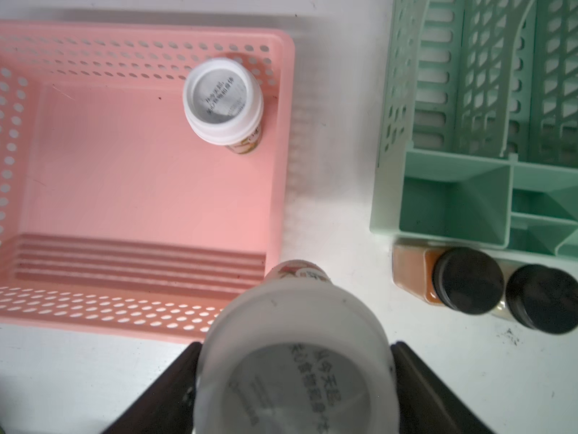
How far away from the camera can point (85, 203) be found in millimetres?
298

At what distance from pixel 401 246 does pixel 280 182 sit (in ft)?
0.46

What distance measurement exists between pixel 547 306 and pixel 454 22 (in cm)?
29.8

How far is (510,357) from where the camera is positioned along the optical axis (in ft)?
0.84

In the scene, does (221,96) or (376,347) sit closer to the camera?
(376,347)

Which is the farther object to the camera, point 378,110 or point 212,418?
point 378,110

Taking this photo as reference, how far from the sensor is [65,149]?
0.30 m

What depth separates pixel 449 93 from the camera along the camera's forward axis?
0.28m

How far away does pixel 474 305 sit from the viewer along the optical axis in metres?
0.17

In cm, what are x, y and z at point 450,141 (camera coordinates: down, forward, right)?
(-8.0, 27.1, 18.4)

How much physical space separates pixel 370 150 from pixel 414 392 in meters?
0.25

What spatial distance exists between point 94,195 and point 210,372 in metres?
0.32

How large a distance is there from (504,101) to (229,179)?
26.8 cm

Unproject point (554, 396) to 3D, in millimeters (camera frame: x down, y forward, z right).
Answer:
(177, 251, 282)

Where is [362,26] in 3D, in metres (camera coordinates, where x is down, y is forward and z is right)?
(-0.217, 0.293, 0.091)

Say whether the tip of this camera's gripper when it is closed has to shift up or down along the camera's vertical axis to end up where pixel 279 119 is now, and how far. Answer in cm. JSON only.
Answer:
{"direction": "up", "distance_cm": 12.7}

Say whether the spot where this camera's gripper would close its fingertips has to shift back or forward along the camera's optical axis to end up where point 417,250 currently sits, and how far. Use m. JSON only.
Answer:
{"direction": "forward", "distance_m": 0.111}

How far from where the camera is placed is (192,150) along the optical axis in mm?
294

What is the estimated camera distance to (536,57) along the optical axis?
0.27 meters

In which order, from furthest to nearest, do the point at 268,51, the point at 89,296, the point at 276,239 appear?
the point at 89,296
the point at 268,51
the point at 276,239

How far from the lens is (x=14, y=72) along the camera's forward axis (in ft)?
0.90

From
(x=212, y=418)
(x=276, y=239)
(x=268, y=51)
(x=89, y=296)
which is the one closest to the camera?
(x=212, y=418)

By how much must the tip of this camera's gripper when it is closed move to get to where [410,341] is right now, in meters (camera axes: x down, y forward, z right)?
(0.078, 0.170, 0.132)

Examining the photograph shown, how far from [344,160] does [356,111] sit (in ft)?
0.19

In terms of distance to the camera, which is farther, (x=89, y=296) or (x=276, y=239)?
(x=89, y=296)

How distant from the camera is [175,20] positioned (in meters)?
0.31

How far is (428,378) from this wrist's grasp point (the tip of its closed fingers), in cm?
4.6
